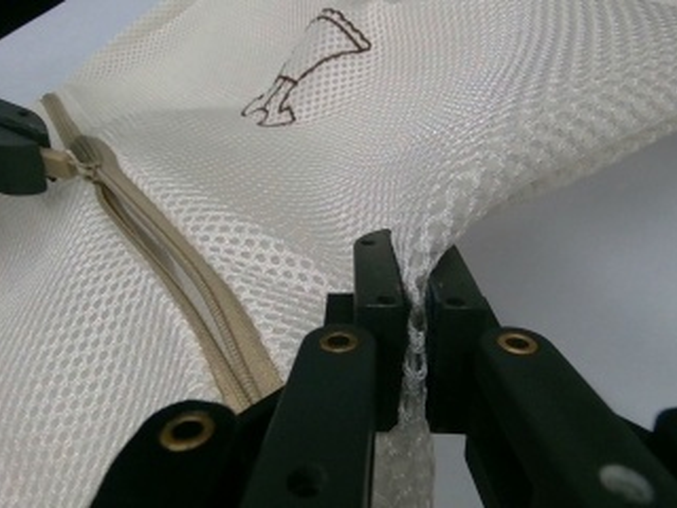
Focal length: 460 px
[request] Looking at this photo, is pixel (392, 47) or pixel (614, 293) farther from where the picture was taken? Answer in JSON.
[reply] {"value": "pixel (392, 47)"}
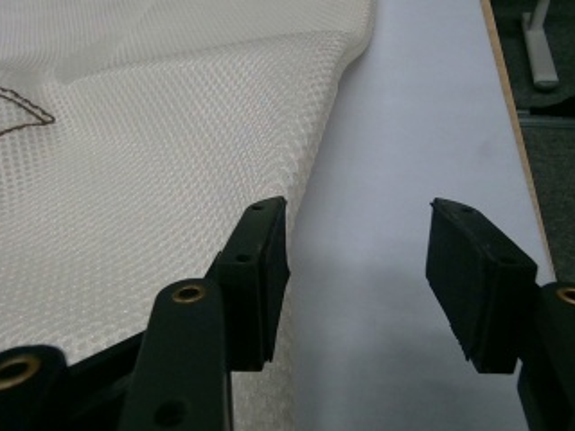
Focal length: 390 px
[request] Looking at this photo, is pixel (94, 279) or pixel (114, 394) farther from where the picture was taken? Answer in JSON.
[reply] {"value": "pixel (94, 279)"}
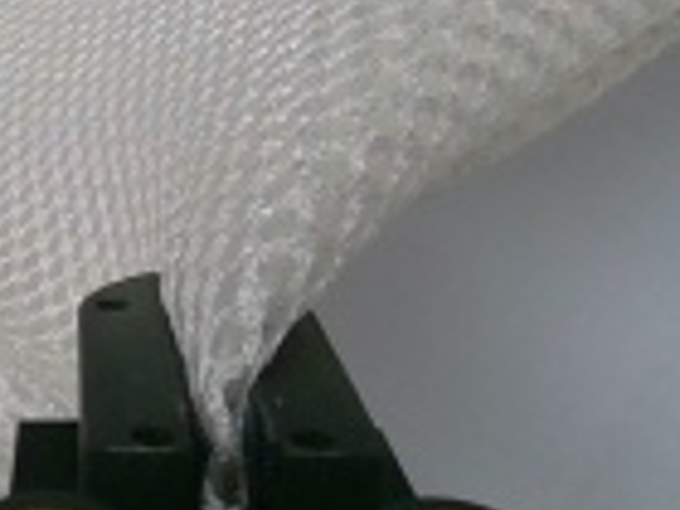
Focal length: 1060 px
[request] Looking at this photo, is pixel (337, 240) or pixel (264, 493) farther from where the picture was taken? Answer in JSON.
[reply] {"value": "pixel (337, 240)"}
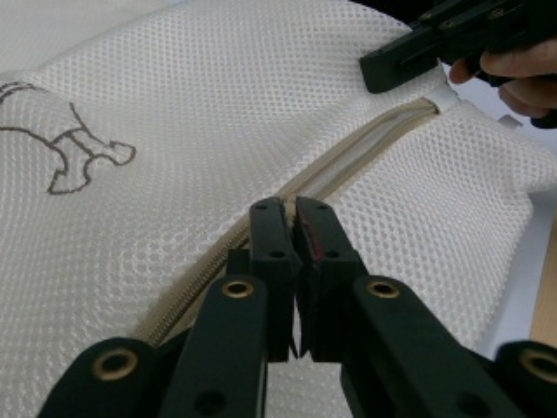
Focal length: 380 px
[request] Looking at this photo, is pixel (256, 185) or pixel (110, 326) farther from where the picture was taken? Answer in JSON.
[reply] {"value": "pixel (256, 185)"}
